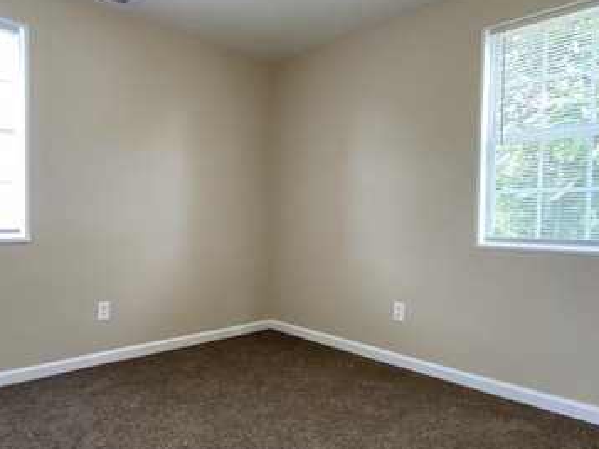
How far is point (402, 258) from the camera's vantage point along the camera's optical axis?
3.58m

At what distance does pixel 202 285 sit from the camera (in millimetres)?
4044

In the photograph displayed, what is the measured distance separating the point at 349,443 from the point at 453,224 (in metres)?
1.60

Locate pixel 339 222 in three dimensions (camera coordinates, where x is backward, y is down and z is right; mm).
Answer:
(-4010, -9, 302)

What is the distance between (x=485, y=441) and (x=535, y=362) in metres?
0.71

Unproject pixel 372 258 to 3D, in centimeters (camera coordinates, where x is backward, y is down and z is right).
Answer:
(-377, 26, 54)

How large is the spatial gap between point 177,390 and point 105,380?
0.52 m

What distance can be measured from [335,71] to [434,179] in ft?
4.22

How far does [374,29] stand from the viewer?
3725 mm

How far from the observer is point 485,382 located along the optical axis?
10.3 ft

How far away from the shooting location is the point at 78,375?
310cm

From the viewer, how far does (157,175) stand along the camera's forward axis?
3689 millimetres

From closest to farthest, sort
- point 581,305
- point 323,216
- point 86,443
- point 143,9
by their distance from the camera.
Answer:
point 86,443, point 581,305, point 143,9, point 323,216

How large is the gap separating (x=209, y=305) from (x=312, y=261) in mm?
958

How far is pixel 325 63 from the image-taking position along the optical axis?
410 cm

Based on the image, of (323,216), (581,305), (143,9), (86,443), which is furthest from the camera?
(323,216)

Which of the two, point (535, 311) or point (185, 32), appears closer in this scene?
point (535, 311)

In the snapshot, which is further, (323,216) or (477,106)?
(323,216)

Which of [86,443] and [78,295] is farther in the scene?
[78,295]

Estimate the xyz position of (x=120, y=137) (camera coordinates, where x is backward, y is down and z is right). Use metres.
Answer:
(-3.44, -0.63, -1.31)

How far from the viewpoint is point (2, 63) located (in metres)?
2.92

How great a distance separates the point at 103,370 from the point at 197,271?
111 centimetres

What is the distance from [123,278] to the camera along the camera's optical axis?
3.50 metres
